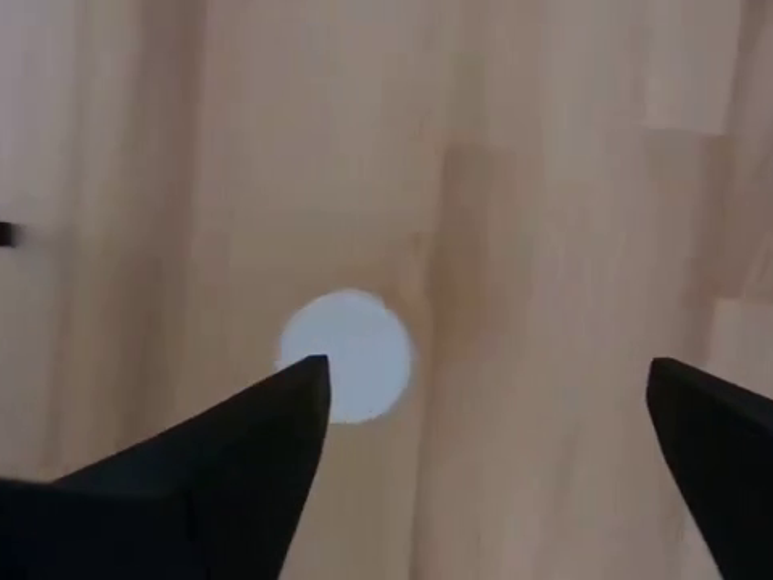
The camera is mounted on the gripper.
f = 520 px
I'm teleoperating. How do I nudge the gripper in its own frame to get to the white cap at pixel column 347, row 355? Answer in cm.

Shift 4.5 cm to the left, 2.2 cm down and 5.8 cm forward.

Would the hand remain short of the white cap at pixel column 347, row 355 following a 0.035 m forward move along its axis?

Yes.

